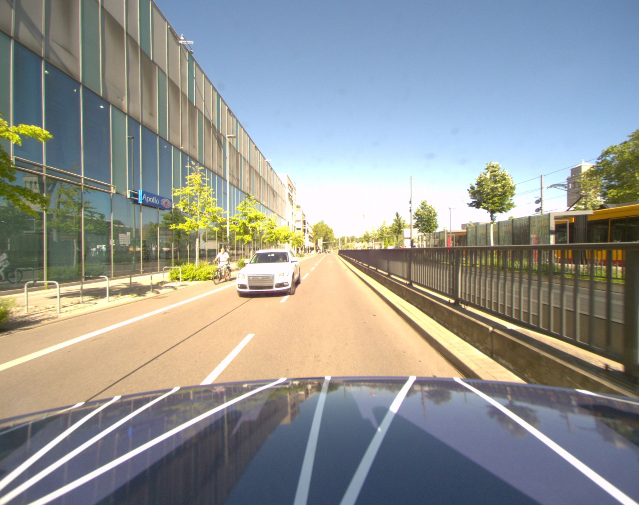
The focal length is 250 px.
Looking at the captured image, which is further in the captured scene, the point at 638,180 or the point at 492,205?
the point at 638,180

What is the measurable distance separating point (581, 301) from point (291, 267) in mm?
8133

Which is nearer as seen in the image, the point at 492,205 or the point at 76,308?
the point at 76,308

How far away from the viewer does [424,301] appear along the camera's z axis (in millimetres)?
5361

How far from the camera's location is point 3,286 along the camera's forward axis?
44.6 ft

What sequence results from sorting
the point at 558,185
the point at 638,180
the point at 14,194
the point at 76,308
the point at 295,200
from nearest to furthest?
the point at 14,194, the point at 76,308, the point at 558,185, the point at 638,180, the point at 295,200

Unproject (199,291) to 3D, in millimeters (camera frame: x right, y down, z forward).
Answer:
(-5296, 1709, 11339)

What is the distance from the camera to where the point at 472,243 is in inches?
707

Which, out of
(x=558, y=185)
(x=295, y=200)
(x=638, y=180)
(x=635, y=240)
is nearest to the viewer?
(x=635, y=240)

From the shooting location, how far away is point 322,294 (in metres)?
9.28

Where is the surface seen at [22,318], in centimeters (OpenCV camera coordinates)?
(-800, 178, 709)

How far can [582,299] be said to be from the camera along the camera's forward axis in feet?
6.83

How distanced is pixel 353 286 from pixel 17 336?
977 cm

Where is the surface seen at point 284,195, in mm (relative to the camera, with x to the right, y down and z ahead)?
(-8318, -13830, 61209)

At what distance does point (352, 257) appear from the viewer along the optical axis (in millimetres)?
23831

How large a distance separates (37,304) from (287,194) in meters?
58.4

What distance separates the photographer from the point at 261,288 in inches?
319

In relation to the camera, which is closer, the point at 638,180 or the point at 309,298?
the point at 309,298

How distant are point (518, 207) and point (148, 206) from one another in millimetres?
21016

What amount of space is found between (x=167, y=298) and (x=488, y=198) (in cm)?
1619

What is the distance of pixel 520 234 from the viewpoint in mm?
13323

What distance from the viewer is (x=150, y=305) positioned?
869 cm

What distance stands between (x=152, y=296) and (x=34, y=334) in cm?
431
